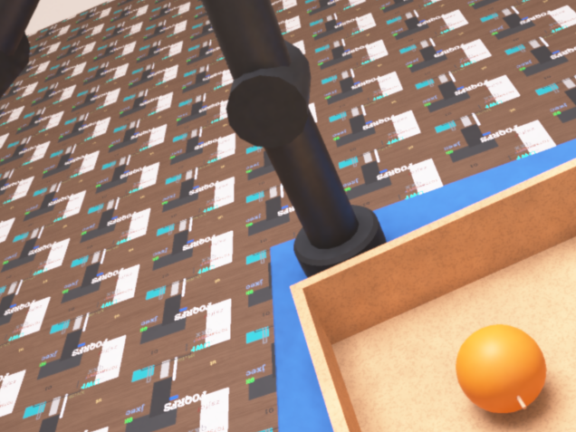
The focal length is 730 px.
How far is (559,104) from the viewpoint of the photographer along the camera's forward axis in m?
1.927

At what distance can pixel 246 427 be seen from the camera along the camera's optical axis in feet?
4.830

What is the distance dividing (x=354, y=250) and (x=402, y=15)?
225.9cm

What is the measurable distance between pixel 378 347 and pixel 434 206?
0.633ft

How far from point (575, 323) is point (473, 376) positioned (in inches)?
4.68

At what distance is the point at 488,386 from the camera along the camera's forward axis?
0.499 metres

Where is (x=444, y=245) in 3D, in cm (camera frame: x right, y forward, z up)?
(13.3, 62.1, -2.5)

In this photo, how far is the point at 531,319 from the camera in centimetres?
59.0

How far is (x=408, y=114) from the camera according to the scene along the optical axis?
7.179ft

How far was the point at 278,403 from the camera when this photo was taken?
2.068 ft

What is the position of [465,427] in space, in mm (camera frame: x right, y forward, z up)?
(131, 535, -155)

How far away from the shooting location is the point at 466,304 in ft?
2.066

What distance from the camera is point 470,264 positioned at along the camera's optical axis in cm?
63.7

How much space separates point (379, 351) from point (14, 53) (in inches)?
14.88

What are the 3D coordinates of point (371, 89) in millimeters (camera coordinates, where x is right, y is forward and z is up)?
(276, 2408, 416)

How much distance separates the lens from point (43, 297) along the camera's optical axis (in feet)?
7.140
